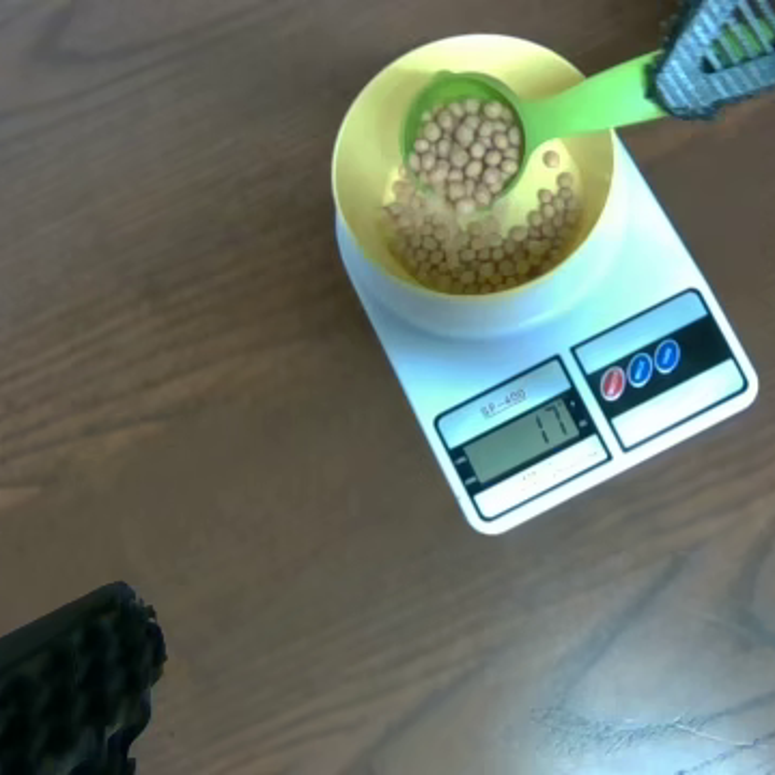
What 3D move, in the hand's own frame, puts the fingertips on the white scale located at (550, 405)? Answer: Right 2.8 cm, down 8.0 cm, forward 22.1 cm
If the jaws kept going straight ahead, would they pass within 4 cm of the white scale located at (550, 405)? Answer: No
